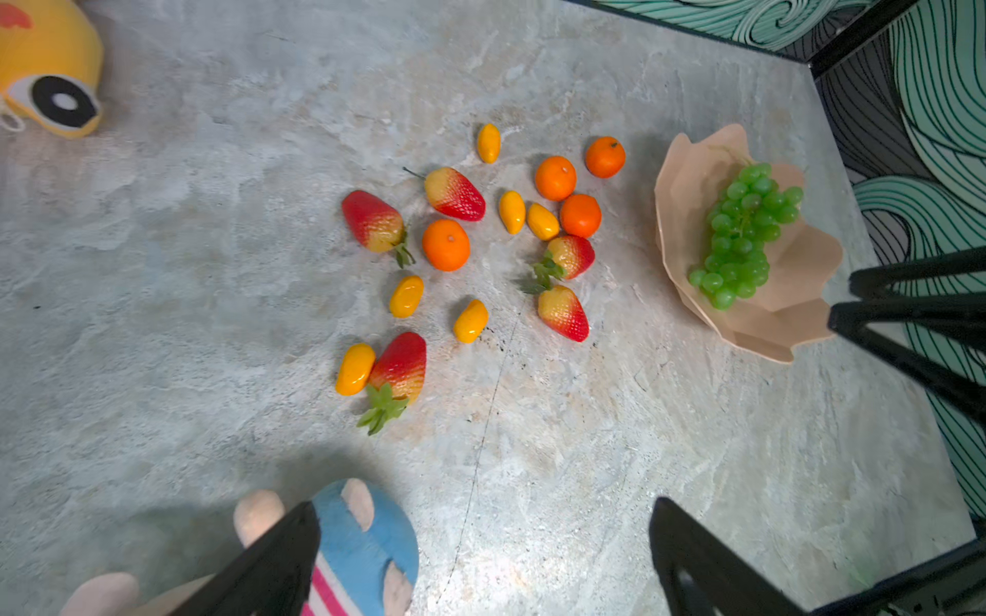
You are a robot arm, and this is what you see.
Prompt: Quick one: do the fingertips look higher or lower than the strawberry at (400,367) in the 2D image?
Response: Lower

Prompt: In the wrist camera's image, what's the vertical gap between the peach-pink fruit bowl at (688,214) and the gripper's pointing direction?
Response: Up: 0.002 m

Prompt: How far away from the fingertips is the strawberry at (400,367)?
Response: 0.180 m

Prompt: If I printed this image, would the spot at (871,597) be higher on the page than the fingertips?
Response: No

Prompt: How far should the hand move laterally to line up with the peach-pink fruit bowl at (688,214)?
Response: Right: 0.244 m

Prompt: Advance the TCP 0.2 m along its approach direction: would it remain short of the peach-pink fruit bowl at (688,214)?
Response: Yes

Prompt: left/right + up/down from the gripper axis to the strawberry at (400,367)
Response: Left: 0.065 m, then down: 0.064 m

